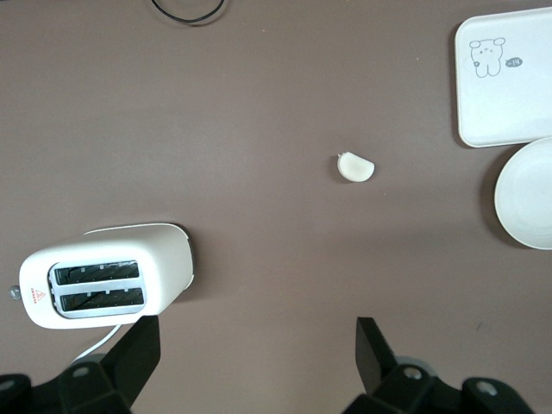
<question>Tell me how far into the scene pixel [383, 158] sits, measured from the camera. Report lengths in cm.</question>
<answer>The z-distance from the camera to pixel [383, 158] is 61.2 cm.</answer>
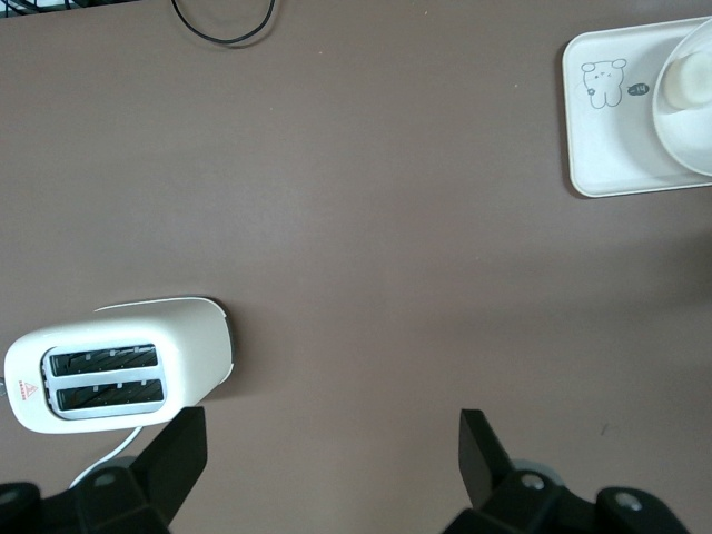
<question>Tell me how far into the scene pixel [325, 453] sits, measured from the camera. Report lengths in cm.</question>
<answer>The z-distance from the camera to pixel [325, 453] is 66.0 cm.</answer>
